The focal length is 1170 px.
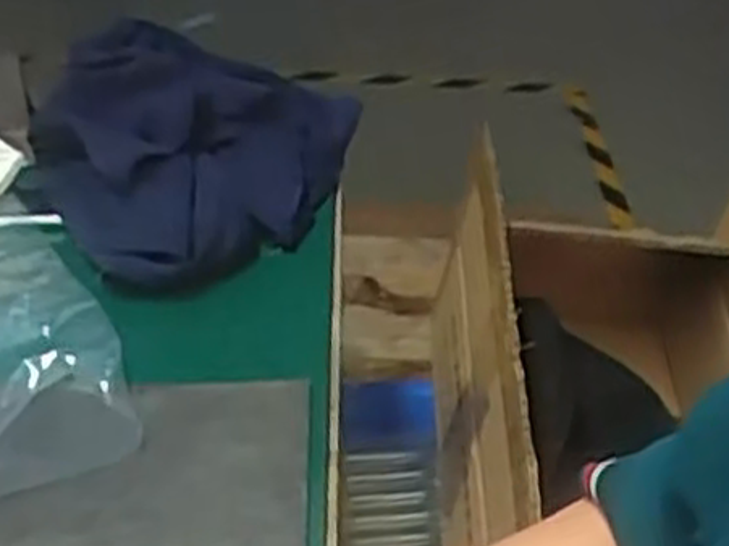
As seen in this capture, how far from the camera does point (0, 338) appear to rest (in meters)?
0.56

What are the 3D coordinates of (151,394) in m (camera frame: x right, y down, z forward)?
(-0.096, 0.055, 0.539)

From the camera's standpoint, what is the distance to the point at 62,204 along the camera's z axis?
25.48 inches

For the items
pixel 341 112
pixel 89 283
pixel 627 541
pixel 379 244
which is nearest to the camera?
pixel 627 541

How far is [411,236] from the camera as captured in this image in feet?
6.07

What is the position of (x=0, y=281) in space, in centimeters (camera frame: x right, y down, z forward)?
(-17.7, 0.4, 59.1)

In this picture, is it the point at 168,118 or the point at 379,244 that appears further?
the point at 379,244

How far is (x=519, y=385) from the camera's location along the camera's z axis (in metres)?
0.63

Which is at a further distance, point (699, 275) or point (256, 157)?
point (699, 275)

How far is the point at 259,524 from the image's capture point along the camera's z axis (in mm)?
474

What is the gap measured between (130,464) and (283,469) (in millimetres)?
64

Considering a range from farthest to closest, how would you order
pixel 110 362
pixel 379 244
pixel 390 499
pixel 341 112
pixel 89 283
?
pixel 379 244
pixel 390 499
pixel 341 112
pixel 89 283
pixel 110 362

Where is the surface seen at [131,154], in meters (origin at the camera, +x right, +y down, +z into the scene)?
(-0.120, -0.062, 0.622)

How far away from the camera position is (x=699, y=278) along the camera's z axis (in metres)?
0.79

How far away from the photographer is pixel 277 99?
2.240 feet

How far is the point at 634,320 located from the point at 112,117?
38.8 cm

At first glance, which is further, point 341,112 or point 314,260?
point 341,112

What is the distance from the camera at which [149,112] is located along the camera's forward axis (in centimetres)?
62.7

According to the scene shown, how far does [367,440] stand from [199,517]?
0.38 metres

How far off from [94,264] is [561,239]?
290 millimetres

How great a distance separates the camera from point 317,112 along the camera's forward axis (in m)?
0.72

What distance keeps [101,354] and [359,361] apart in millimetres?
994

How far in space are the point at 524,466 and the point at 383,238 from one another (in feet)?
3.96
